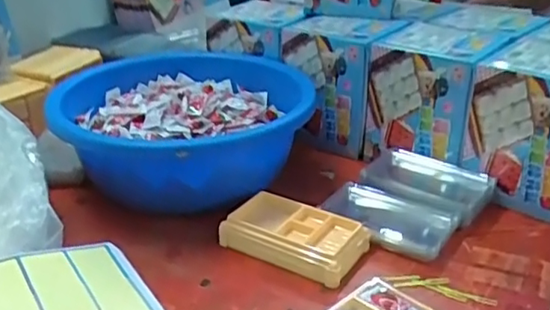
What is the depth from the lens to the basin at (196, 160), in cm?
72.8
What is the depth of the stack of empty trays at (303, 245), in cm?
61.3
